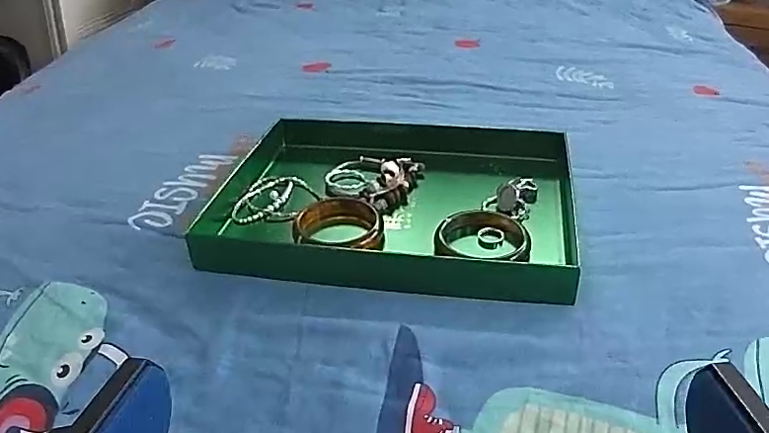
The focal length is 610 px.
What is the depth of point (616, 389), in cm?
35.3
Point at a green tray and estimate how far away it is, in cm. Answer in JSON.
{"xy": [466, 163], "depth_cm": 61.1}
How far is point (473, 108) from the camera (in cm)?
74.9
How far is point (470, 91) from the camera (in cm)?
80.1
